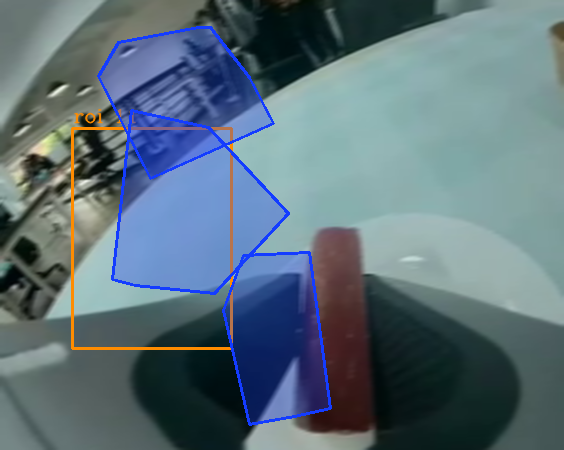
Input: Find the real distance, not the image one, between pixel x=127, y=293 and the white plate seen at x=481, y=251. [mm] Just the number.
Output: 310
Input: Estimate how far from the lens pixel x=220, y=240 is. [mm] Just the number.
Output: 263
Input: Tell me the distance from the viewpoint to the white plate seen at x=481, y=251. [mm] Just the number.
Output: 123
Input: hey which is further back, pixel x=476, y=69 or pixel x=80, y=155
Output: pixel x=80, y=155
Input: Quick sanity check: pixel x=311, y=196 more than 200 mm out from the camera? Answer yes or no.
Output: yes
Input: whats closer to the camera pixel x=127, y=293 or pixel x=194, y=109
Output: pixel x=127, y=293
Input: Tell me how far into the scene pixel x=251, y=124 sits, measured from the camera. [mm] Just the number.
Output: 462
